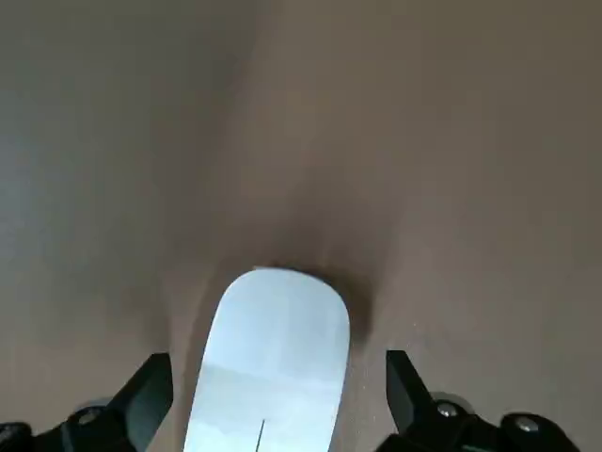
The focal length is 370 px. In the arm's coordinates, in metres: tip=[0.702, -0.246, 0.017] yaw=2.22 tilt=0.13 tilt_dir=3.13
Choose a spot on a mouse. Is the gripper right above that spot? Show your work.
Mouse: at (273, 368)
Going straight down, the gripper lands at: (282, 355)
Error right in the picture ≈ -0.004 m
Error up in the picture ≈ -0.004 m
Picture right, in the arm's axes = (cos(yaw), sin(yaw)) = (cos(2.22), sin(2.22)) = (-0.605, 0.797)
Picture up, in the arm's axes = (-sin(yaw), cos(yaw)) = (-0.797, -0.605)
Move = error right × picture right + error up × picture up = -0.004 × (-0.605, 0.797) + (-0.004) × (-0.797, -0.605) = (0.006, -0.001) m
New position = tip + move = (0.702, -0.246) + (0.006, -0.001) = (0.708, -0.247) m
Distance to move = √(0.006² + (-0.001)²) = 0.006 m
Lined up (within 0.02 m)? 0.006 < 0.02, so yes
